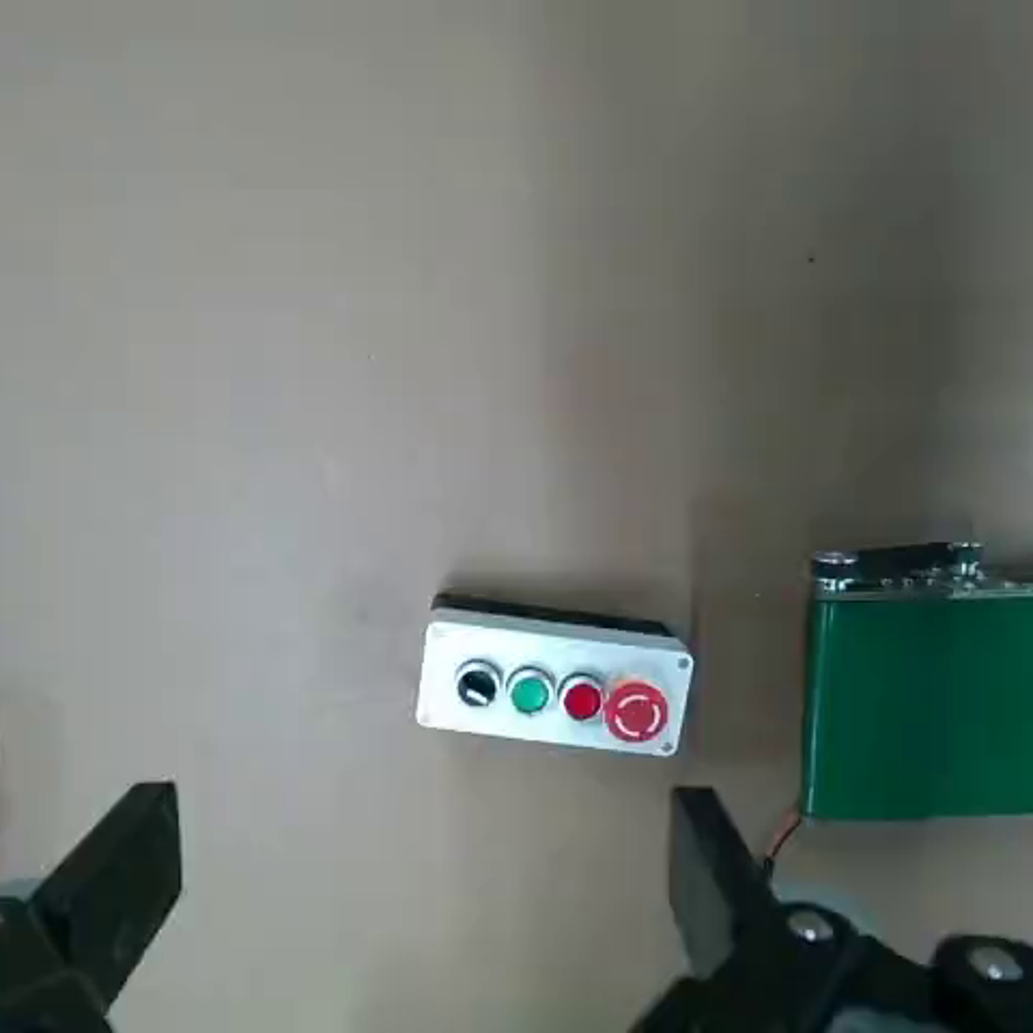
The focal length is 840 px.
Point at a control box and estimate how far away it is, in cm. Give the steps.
Position in the image: (511, 672)
Endpoints: (425, 658), (687, 693)
Size in pixels = √((687 - 425)² + (693 - 658)²) = 264 px
Real size ≈ 16.8 cm
Depth = focal length × real size / size in pixels = 840 × 16.8 / 264 = 53.5 cm
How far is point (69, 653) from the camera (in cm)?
59.5
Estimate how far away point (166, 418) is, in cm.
56.5
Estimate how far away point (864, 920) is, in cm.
63.6
